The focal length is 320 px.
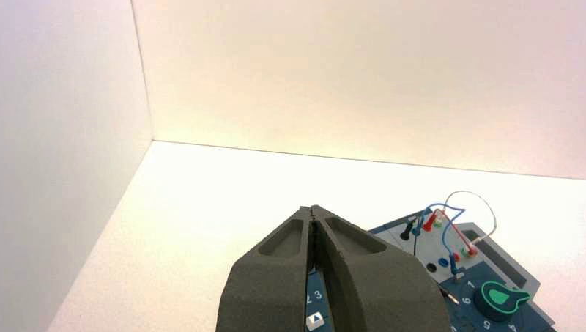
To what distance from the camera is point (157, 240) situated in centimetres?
52.2

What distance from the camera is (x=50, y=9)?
0.370 metres

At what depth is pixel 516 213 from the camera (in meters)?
0.665

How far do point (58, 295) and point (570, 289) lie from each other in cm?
79.6

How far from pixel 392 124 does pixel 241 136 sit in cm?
33.4

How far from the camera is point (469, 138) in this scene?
71.2 centimetres

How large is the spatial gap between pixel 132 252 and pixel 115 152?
0.181 metres

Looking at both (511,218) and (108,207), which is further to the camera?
(511,218)

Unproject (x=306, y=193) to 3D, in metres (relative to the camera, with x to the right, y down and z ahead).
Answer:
(0.027, 0.056, 0.641)

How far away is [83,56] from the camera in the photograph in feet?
1.440

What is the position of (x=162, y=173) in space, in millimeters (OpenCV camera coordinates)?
(-266, 15, 641)

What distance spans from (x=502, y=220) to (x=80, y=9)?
2.668ft

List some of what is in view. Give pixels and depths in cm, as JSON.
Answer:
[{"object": "triangle", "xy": [315, 322], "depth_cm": 39.9}]

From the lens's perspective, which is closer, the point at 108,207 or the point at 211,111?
the point at 108,207

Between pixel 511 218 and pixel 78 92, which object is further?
pixel 511 218

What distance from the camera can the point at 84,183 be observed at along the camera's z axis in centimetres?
47.0

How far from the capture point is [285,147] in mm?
734

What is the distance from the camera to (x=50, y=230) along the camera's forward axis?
0.402 metres
